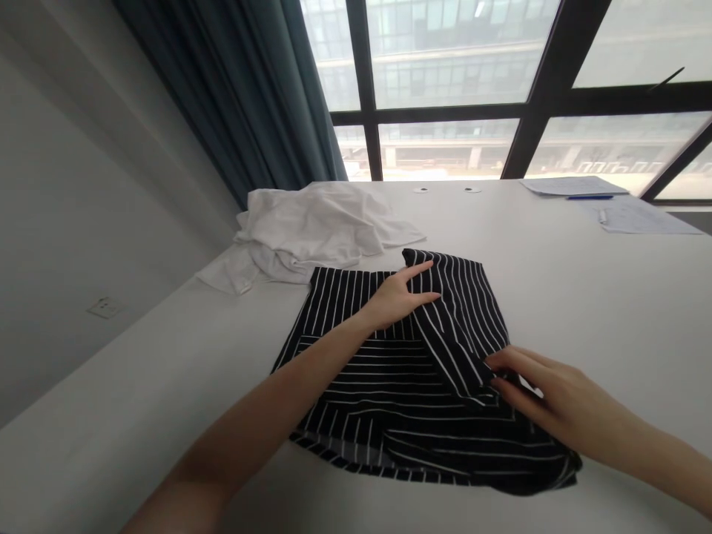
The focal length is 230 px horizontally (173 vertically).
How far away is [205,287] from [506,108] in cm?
155.3

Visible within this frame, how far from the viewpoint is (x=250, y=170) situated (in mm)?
1342

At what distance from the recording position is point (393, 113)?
1.14 metres

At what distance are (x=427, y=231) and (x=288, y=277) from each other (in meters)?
0.39

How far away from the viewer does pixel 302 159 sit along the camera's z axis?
4.098ft

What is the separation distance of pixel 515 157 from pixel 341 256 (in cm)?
127.9

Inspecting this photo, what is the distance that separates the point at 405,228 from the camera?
0.64 m

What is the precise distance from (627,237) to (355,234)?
0.69 m

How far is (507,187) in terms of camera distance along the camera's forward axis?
806 mm

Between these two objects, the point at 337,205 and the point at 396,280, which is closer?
the point at 396,280

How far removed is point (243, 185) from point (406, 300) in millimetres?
1448

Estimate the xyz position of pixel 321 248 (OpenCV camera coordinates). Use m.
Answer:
(-0.074, -0.056, 0.544)

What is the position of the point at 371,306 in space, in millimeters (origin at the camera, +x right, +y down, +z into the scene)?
(20, 62, 275)

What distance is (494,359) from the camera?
0.20 m

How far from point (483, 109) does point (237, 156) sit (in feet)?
4.09

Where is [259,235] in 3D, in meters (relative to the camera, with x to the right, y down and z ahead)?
(-0.199, -0.090, 0.528)

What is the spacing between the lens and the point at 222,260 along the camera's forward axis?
1.938ft

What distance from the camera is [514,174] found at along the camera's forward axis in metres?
1.17

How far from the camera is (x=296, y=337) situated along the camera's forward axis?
392 millimetres
